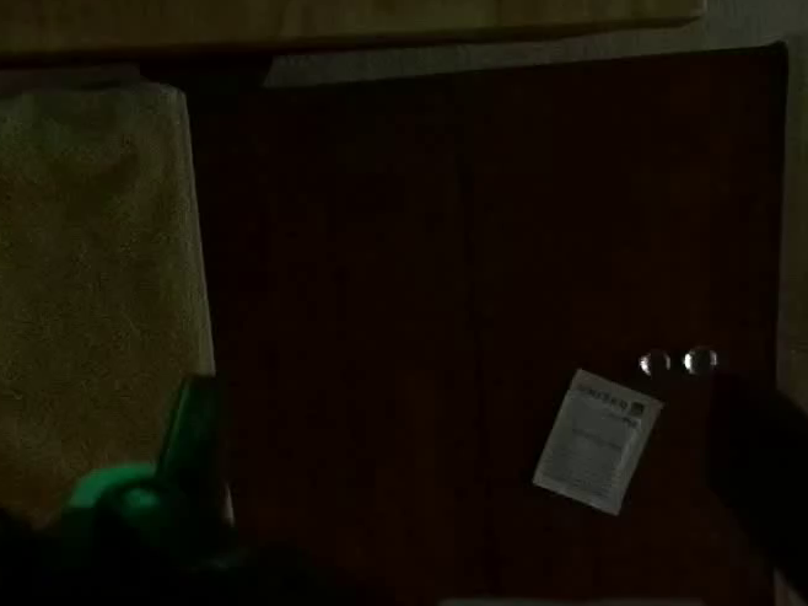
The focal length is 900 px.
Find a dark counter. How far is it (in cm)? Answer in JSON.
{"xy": [345, 269], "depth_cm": 53.2}
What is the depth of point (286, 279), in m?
0.528
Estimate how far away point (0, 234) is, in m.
0.494
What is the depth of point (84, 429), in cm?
50.8
